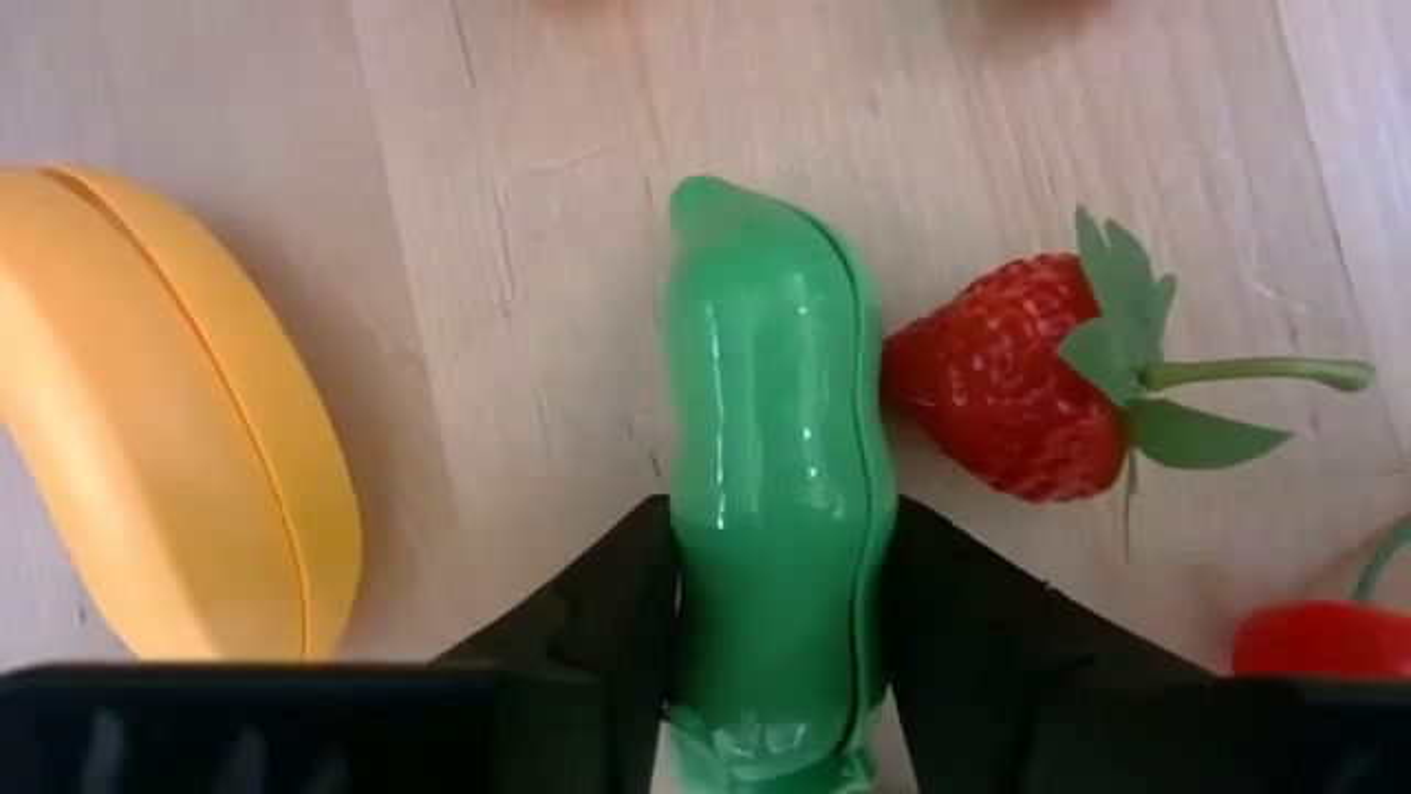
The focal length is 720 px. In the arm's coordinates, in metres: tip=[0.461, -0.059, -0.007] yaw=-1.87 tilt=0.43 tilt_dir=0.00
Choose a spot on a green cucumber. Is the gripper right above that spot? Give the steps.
Green cucumber: pixel (772, 466)
Going straight down, the gripper lands at: (778, 529)
Offset right in the picture ≈ 0.001 m
Offset up in the picture ≈ 0.011 m
Picture right, in the arm's axes = (cos(yaw), sin(yaw)) = (cos(-1.87), sin(-1.87)) = (-0.295, -0.956)
Picture up, in the arm's axes = (-sin(yaw), cos(yaw)) = (0.956, -0.295)
Move = offset right × picture right + offset up × picture up = 0.001 × (-0.295, -0.956) + 0.011 × (0.956, -0.295) = (0.010, -0.004) m
New position = tip + move = (0.461, -0.059) + (0.010, -0.004) = (0.471, -0.063) m
Distance to move = √(0.010² + (-0.004)²) = 0.011 m
Lined up (within 0.02 m)? 0.011 < 0.02, so yes
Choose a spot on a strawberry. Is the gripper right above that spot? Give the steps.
Strawberry: pixel (1004, 398)
Going straight down, the gripper lands at: (778, 529)
Offset right in the picture ≈ 0.027 m
Offset up in the picture ≈ 0.018 m
Picture right, in the arm's axes = (cos(yaw), sin(yaw)) = (cos(-1.87), sin(-1.87)) = (-0.295, -0.956)
Picture up, in the arm's axes = (-sin(yaw), cos(yaw)) = (0.956, -0.295)
Move = offset right × picture right + offset up × picture up = 0.027 × (-0.295, -0.956) + 0.018 × (0.956, -0.295) = (0.009, -0.031) m
New position = tip + move = (0.461, -0.059) + (0.009, -0.031) = (0.470, -0.090) m
Distance to move = √(0.009² + (-0.031)²) = 0.032 m
Lined up (within 0.02 m)? 0.032 ≥ 0.02, so no
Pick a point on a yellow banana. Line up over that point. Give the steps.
Yellow banana: pixel (179, 420)
Going straight down, the gripper lands at: (778, 529)
Offset right in the picture ≈ -0.070 m
Offset up in the picture ≈ 0.016 m
Picture right, in the arm's axes = (cos(yaw), sin(yaw)) = (cos(-1.87), sin(-1.87)) = (-0.295, -0.956)
Picture up, in the arm's axes = (-sin(yaw), cos(yaw)) = (0.956, -0.295)
Move = offset right × picture right + offset up × picture up = -0.070 × (-0.295, -0.956) + 0.016 × (0.956, -0.295) = (0.036, 0.062) m
New position = tip + move = (0.461, -0.059) + (0.036, 0.062) = (0.497, 0.003) m
Distance to move = √(0.036² + 0.062²) = 0.072 m
Lined up to begin with (within 0.02 m)? 0.072 ≥ 0.02, so no
